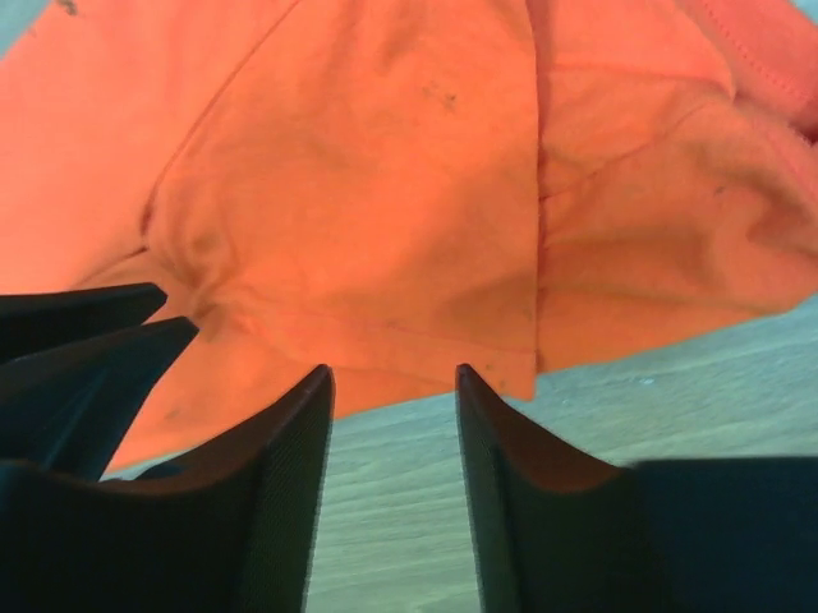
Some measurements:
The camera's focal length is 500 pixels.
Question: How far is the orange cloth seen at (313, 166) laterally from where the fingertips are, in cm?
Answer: 3.2 centimetres to the left

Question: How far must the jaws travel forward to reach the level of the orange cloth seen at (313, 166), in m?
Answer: around 0.089 metres

